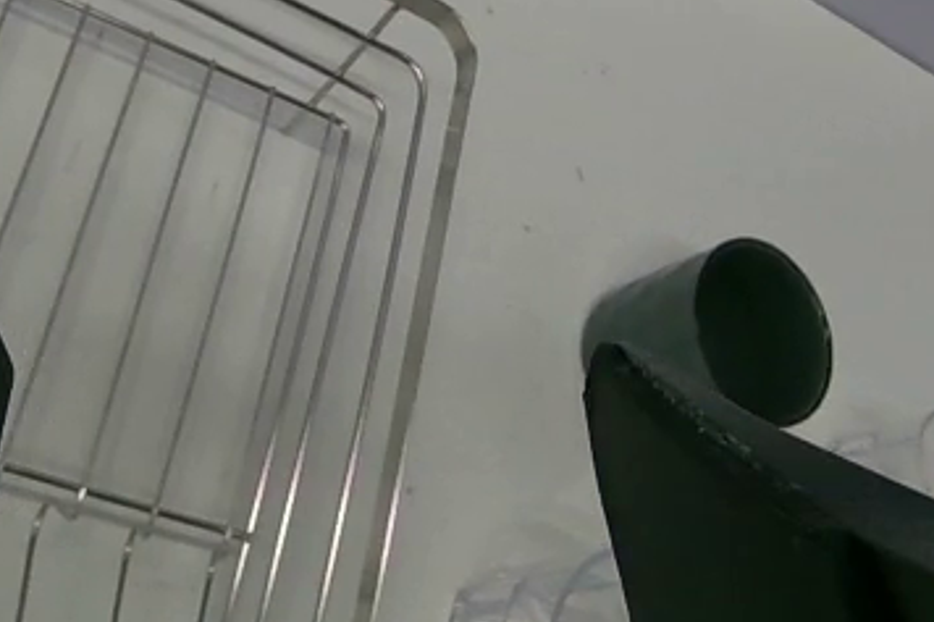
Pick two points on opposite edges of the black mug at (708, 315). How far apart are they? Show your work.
Physical size ~ 10.4 cm
Edges: (620, 289), (831, 351)
Size in the image = sqrt((831 - 620)**2 + (351 - 289)**2) = 220 px
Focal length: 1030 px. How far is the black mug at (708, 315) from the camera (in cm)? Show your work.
Distance from the camera = focal length * physical size / size in the image = 1030 * 10.4 / 220 = 48.7 cm
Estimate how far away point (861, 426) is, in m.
0.618
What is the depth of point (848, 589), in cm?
7.6
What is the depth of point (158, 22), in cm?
48.2
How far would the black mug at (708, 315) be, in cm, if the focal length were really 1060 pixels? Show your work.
Distance from the camera = focal length * physical size / size in the image = 1060 * 10.4 / 220 = 50.1 cm
